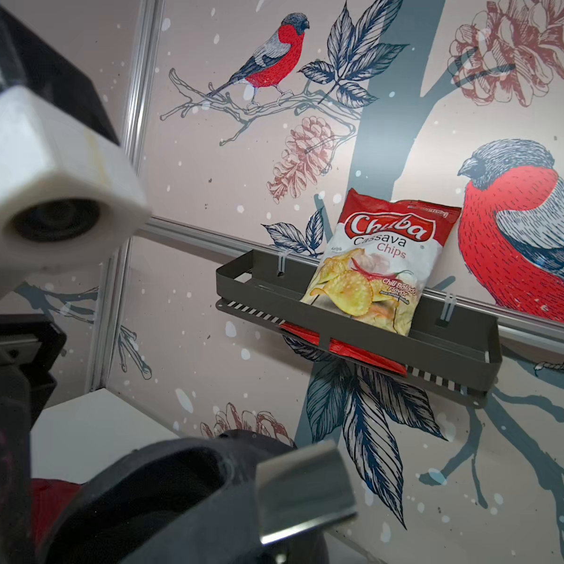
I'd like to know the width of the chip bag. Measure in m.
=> approx. 0.159 metres
